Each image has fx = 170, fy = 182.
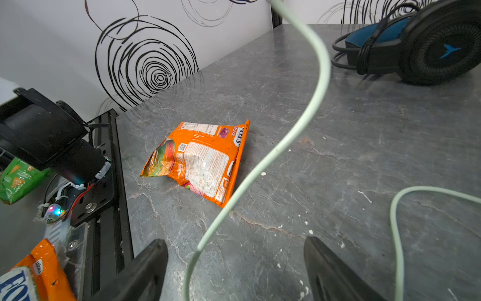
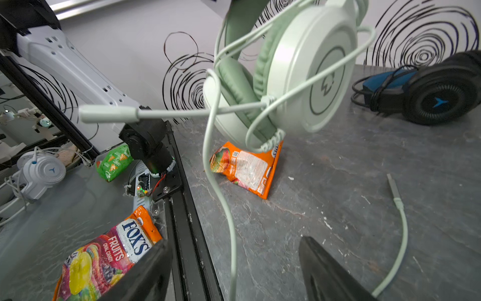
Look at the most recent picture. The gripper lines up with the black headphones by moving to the right.
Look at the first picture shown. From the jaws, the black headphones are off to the right as seen in the photo.
